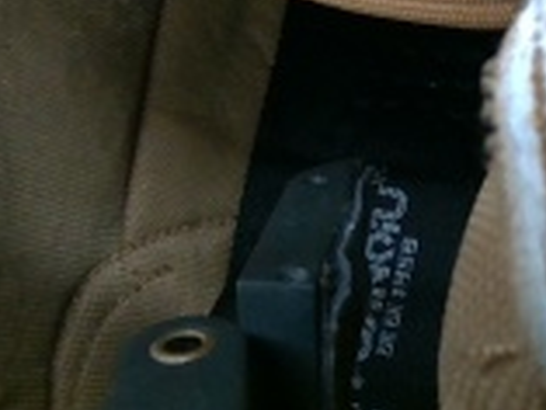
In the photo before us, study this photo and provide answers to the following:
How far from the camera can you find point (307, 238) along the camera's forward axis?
0.270 ft

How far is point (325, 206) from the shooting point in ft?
0.29

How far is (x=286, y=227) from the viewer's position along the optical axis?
0.277ft

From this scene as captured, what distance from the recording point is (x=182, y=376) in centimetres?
6.9

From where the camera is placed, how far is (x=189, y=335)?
0.07m
